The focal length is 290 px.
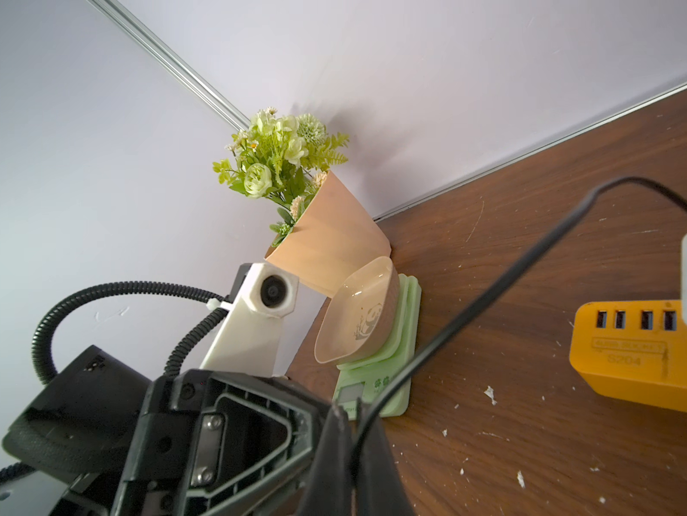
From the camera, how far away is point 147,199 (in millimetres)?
606

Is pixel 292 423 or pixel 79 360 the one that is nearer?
pixel 292 423

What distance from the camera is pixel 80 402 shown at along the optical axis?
0.17 metres

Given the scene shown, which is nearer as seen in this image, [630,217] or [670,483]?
[670,483]

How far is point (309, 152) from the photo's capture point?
49.0 cm

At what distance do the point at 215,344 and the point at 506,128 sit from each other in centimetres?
45.9

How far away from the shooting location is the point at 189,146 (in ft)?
2.18

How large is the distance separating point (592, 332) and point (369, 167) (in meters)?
0.50

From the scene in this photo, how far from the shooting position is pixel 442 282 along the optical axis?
1.246 feet

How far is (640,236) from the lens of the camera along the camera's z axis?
0.725 feet

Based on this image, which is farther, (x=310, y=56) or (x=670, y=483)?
(x=310, y=56)

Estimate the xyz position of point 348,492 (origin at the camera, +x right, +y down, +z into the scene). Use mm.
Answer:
(1, 48, 63)

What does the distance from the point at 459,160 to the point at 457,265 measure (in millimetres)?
213

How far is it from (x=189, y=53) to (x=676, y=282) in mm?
833

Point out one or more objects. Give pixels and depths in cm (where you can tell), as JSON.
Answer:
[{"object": "beige panda tray", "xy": [361, 314], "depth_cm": 41.9}, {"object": "thin black cable", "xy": [498, 286]}]

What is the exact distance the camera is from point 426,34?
1.236ft

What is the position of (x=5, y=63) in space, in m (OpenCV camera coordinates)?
(-0.611, -0.326, 0.528)

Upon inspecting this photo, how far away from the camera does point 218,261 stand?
0.66 metres
